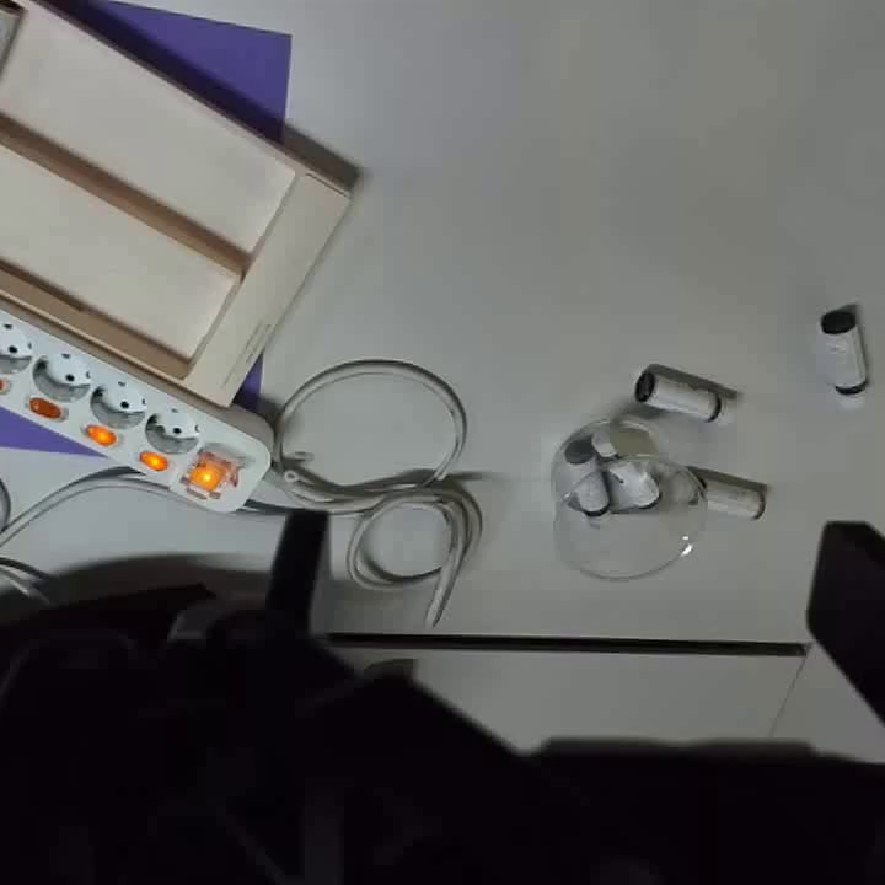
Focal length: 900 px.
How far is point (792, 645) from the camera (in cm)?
87.3
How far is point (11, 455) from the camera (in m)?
0.70
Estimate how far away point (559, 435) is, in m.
0.72
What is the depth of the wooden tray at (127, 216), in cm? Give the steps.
Physical size: about 18.3 cm
Edges: (1, 297), (139, 63)
Size in pixels = sqrt((139 - 1)^2 + (297 - 63)^2) = 272 px
Distance = focal length * physical size / size in pixels = 900 * 18.3 / 272 = 60.6 cm
